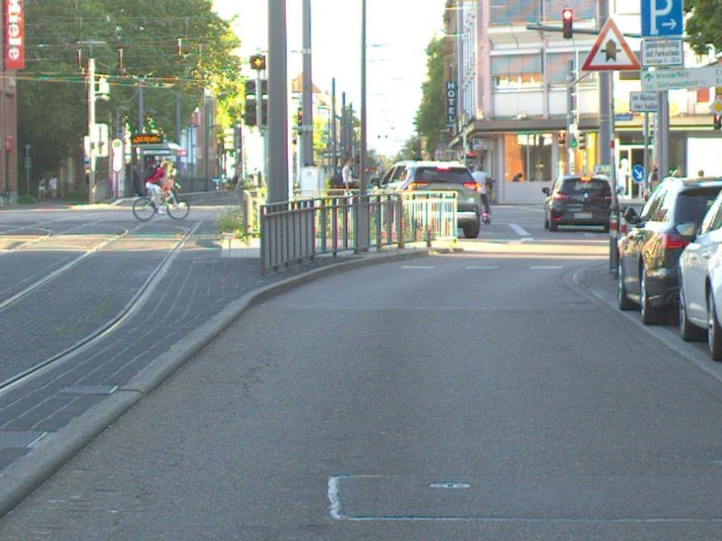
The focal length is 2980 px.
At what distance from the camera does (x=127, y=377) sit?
21.2 metres

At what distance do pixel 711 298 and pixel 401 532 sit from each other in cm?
1373

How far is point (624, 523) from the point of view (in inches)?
513

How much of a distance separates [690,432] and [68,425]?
144 inches

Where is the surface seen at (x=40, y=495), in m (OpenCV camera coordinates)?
(-1.47, 1.02, 13.72)

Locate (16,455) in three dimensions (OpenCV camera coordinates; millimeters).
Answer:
(-1762, 938, 15292)

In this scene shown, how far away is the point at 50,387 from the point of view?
66.2ft

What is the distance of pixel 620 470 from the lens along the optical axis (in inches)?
603

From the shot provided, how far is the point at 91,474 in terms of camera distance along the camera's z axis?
15044mm

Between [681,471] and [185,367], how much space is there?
24.4ft

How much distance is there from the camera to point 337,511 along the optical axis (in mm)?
13475

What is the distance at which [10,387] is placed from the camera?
20178mm

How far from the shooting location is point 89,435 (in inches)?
649

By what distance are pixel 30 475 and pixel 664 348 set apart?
1214 cm

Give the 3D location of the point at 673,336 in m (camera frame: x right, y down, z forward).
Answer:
(2.90, 0.61, 27.50)

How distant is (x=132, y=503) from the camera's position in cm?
1384
